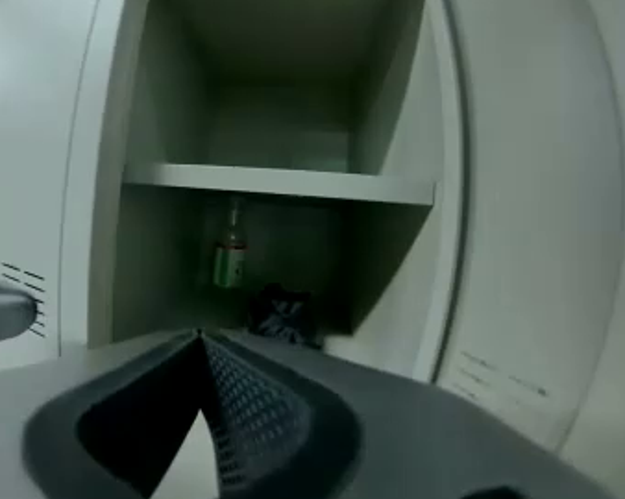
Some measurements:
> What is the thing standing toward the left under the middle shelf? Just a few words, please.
A small bottle
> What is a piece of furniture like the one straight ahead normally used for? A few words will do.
Storing things
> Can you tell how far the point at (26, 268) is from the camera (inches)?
6.2 in
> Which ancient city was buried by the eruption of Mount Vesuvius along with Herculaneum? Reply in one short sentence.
Pompeii was buried by the eruption in AD 79.
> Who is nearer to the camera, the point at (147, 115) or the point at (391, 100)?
the point at (147, 115)
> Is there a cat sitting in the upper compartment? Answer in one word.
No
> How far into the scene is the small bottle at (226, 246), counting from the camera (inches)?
19.7 in
